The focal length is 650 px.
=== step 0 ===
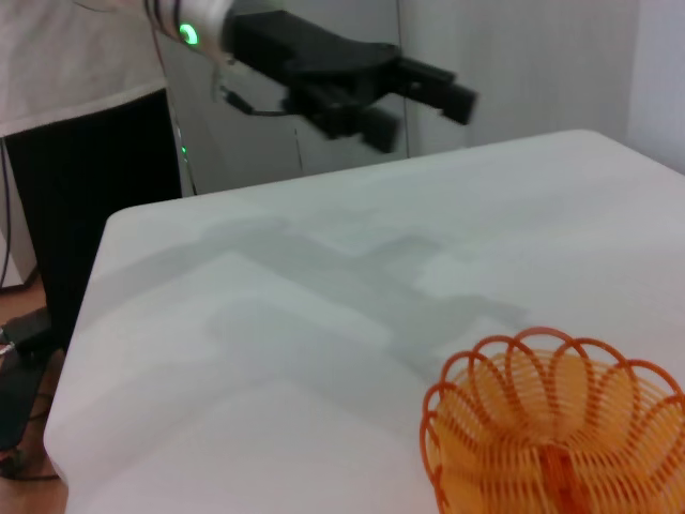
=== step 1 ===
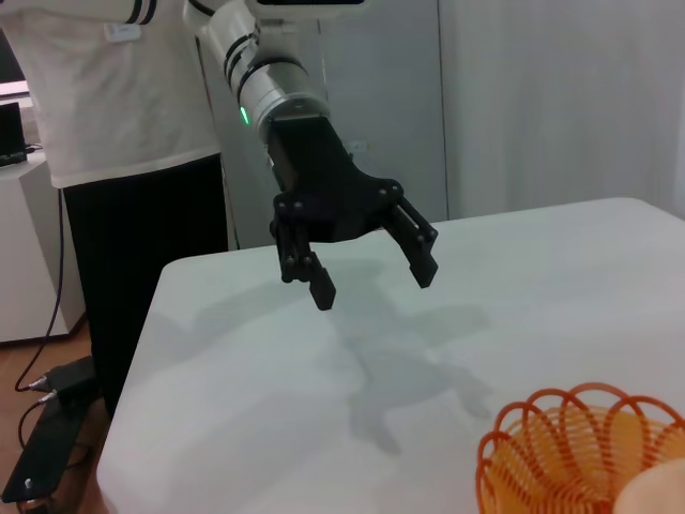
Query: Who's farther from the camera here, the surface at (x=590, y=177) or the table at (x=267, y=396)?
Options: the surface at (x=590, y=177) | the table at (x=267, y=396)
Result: the surface at (x=590, y=177)
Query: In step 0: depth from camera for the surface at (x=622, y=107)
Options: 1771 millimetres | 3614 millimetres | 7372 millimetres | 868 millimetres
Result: 868 millimetres
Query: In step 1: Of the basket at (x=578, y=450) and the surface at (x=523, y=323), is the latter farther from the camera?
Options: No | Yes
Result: Yes
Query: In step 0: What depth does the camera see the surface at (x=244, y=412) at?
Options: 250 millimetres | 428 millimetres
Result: 428 millimetres
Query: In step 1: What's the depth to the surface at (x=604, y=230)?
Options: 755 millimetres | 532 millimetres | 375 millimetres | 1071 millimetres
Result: 755 millimetres
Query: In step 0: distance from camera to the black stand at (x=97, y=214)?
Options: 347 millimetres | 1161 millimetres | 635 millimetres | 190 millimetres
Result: 1161 millimetres
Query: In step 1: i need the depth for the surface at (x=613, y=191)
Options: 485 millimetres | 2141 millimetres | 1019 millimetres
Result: 1019 millimetres
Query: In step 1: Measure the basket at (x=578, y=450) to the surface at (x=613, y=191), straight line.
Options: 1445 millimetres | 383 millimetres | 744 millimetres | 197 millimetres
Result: 744 millimetres
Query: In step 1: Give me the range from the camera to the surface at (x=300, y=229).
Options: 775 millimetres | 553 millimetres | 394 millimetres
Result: 394 millimetres
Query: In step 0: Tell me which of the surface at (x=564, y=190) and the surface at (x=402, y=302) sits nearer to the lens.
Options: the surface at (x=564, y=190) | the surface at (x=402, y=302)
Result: the surface at (x=402, y=302)
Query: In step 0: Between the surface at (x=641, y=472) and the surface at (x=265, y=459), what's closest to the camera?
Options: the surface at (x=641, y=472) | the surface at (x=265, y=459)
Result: the surface at (x=641, y=472)
